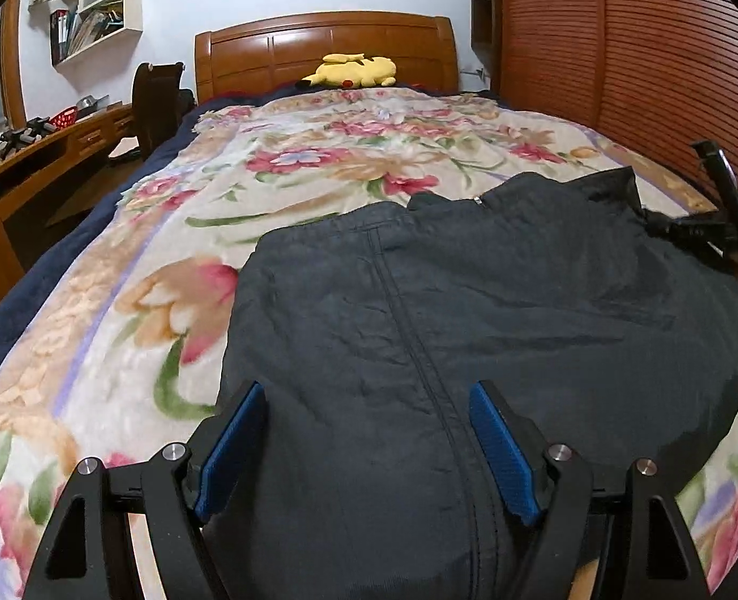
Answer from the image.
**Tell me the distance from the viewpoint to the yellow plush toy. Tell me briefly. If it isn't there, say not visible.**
Depth: 1.240 m.

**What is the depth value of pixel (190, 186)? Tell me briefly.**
Close to 0.506 m.

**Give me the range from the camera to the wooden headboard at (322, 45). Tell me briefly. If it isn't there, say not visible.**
1.280 m.

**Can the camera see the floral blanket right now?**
Yep.

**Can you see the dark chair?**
Yep.

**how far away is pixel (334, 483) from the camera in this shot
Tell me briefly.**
It's roughly 0.111 m from the lens.

